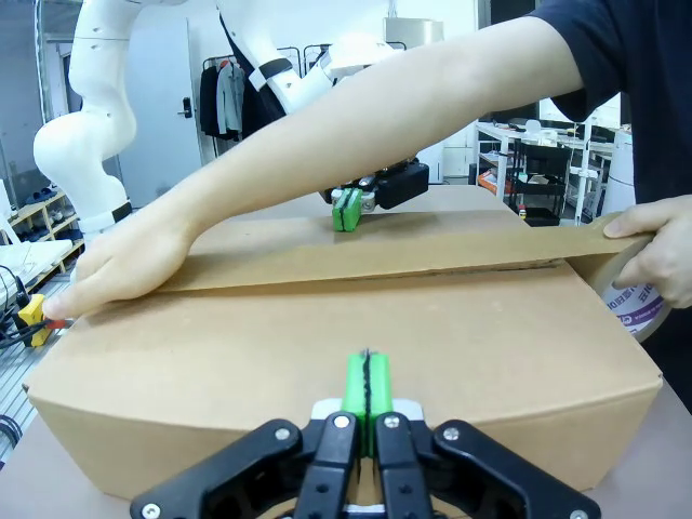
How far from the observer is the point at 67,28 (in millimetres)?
2829

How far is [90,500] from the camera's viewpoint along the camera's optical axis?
201mm

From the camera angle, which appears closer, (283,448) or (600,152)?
(283,448)

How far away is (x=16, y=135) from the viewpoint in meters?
2.38

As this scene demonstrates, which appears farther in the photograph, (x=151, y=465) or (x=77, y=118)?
(x=77, y=118)

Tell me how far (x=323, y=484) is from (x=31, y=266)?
1075 millimetres

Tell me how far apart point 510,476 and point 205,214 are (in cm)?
23.8

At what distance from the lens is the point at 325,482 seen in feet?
0.29

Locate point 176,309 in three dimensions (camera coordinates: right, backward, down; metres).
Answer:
(-0.101, -0.237, 0.026)

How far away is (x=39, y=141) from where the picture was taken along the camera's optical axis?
1.584 feet

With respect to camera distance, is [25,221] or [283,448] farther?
[25,221]

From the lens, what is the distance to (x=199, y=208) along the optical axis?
0.26 meters

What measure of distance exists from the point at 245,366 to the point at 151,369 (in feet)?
0.17

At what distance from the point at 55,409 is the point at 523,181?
109.93 inches

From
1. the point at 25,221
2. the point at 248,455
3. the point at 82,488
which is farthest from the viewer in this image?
the point at 25,221

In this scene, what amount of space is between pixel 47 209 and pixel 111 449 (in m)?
3.23

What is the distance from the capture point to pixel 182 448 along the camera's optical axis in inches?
6.29

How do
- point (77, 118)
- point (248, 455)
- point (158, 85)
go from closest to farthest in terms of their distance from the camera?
point (248, 455)
point (77, 118)
point (158, 85)

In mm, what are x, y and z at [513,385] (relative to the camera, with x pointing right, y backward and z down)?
(79, -157, 51)

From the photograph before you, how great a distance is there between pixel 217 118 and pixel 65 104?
6.478ft

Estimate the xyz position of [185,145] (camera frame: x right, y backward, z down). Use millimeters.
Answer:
(-1420, -3425, -1180)

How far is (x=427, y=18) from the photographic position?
3.20m

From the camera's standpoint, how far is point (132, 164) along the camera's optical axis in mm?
3478
